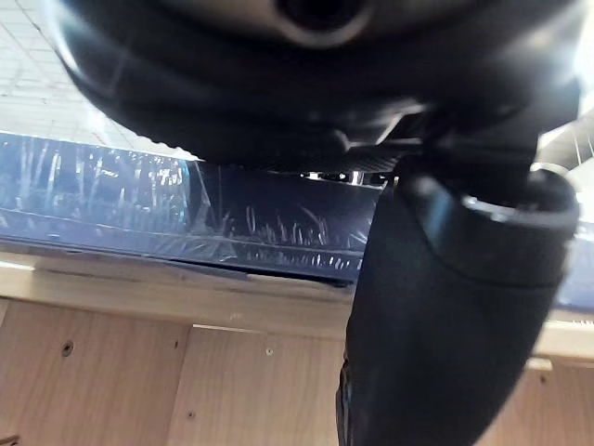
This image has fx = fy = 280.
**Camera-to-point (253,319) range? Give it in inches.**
4.3

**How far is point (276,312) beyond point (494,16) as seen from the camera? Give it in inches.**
2.7

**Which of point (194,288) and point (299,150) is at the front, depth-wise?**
point (299,150)

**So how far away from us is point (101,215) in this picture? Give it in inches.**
3.6

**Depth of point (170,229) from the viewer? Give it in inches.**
3.7

